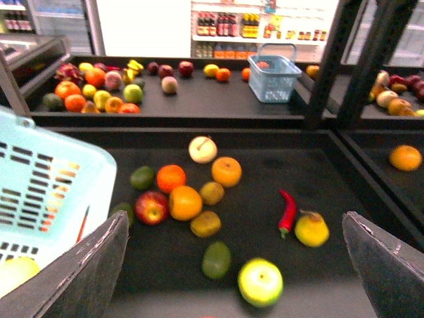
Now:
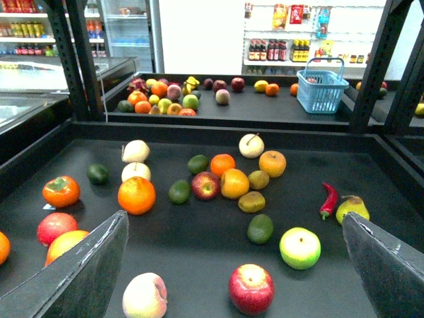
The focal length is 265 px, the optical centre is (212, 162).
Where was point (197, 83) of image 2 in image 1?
[140, 67]
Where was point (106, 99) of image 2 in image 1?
[28, 92]
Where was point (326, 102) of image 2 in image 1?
[279, 90]
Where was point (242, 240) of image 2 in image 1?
[196, 276]
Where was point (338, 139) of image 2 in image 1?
[292, 136]
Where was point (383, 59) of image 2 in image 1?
[337, 53]
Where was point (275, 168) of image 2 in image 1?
[229, 178]
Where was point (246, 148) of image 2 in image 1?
[197, 153]
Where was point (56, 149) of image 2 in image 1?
out of view
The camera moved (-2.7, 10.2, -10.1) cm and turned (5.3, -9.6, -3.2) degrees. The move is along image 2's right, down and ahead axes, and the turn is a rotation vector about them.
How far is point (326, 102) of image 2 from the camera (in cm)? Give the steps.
Same point in image 1: (279, 90)
Lens distortion: small
Without the rotation = (279, 90) rotated by (-5.3, 9.6, 3.2) degrees = (330, 118)
Disparity in y = 118 − 102 = 16 px
Pixels from centre = 118 − 162 = -44 px
Depth = (focal length × move down − pixels from centre × move ahead) ÷ disparity = (265 × 10.2 − (-44) × (-10.1)) ÷ 16 = (2703 − 444.4) ÷ 16 = 2258.6 ÷ 16 = 141.2 cm
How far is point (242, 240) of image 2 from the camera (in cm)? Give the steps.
Same point in image 1: (196, 276)
Lens distortion: small
Without the rotation = (196, 276) rotated by (-5.3, 9.6, 3.2) degrees = (233, 307)
Disparity in y = 307 − 240 = 67 px
Pixels from centre = 307 − 162 = 145 px
Depth = (focal length × move down − pixels from centre × move ahead) ÷ disparity = (265 × 10.2 − 145 × (-10.1)) ÷ 67 = (2703 − (-1464.5)) ÷ 67 = 4167.5 ÷ 67 = 62.2 cm
